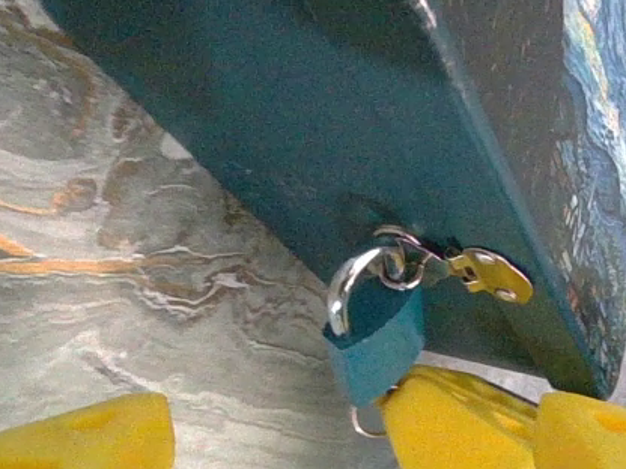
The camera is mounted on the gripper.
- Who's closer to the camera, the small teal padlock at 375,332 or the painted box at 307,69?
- the painted box
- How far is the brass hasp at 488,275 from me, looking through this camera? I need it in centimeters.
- 11.4 centimeters
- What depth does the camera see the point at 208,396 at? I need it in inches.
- 5.8 inches
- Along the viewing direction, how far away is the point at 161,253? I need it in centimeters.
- 13.3 centimeters
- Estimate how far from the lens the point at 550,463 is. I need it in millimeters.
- 86 millimeters
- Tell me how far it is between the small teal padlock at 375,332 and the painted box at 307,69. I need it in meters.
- 0.060 meters
